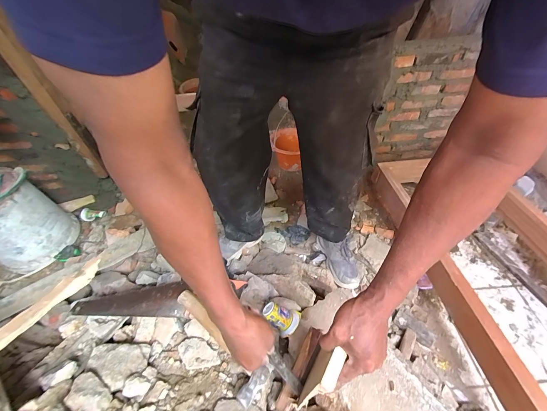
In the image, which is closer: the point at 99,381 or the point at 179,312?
the point at 99,381

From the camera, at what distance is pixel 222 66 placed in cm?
48.6

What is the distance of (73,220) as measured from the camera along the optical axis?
45.77 inches

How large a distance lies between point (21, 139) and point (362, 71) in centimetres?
135.9

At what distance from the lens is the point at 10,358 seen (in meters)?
0.634

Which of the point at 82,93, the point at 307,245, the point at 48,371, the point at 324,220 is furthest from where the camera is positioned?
the point at 307,245

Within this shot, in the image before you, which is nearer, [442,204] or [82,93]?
[82,93]

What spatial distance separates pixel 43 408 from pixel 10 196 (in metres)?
0.765

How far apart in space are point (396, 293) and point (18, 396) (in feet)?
2.672

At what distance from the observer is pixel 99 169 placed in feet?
4.094

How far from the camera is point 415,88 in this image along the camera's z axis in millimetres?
1090

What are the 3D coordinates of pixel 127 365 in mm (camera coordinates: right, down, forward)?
(-313, 343, 535)

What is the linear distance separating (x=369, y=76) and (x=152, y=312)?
2.483 feet

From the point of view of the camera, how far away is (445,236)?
0.305 metres

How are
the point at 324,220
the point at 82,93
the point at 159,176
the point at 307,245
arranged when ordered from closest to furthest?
the point at 82,93 → the point at 159,176 → the point at 324,220 → the point at 307,245

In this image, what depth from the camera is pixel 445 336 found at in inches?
33.45

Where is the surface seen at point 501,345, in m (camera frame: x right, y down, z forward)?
(0.583, 0.357, 0.637)

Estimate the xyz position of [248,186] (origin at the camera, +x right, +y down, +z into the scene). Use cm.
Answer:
(-7.2, -5.5, 73.0)

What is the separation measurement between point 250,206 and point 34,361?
2.225 ft

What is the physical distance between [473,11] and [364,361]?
2.031 metres

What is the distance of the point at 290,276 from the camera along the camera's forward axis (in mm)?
742

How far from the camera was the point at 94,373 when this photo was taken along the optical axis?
0.522m

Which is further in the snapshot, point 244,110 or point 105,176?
point 105,176
